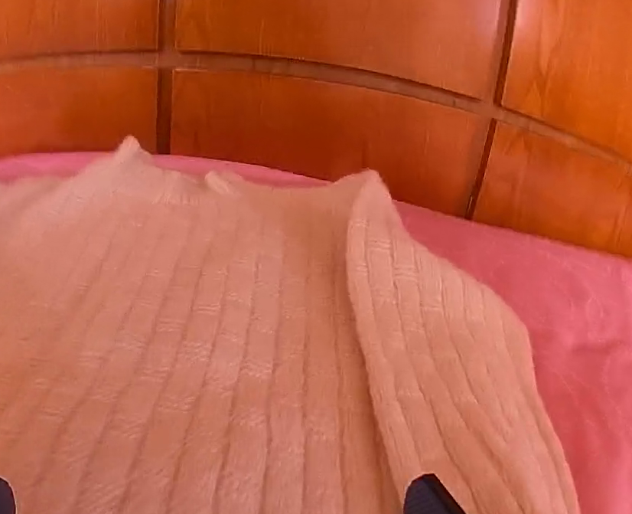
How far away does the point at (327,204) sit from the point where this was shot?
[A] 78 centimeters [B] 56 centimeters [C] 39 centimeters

C

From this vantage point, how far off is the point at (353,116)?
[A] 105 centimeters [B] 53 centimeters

B

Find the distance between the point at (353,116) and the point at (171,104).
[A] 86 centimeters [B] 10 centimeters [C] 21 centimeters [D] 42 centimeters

C

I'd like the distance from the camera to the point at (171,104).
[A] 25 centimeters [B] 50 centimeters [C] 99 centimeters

B

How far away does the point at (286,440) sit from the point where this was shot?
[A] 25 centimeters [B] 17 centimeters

B

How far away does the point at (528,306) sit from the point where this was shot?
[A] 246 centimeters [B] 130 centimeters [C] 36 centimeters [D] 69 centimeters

C

